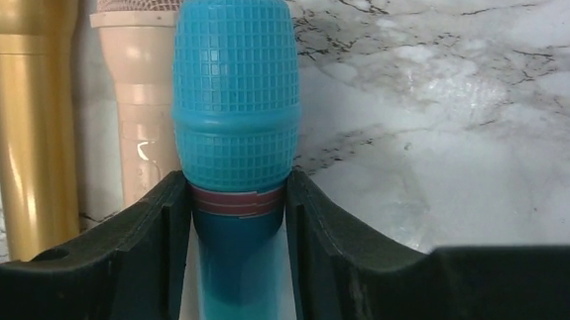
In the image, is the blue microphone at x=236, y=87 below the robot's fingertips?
No.
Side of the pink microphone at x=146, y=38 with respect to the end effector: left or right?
That's left.
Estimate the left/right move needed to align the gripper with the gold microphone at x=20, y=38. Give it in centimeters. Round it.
9 centimeters to the left, more or less.
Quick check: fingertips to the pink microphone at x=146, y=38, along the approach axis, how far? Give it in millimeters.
The pink microphone at x=146, y=38 is 36 millimeters ahead.
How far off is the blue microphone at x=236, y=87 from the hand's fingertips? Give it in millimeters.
Looks like 45 millimeters.
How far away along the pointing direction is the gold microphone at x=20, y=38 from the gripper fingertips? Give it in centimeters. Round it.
Close to 5 centimeters.
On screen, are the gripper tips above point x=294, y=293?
Yes.
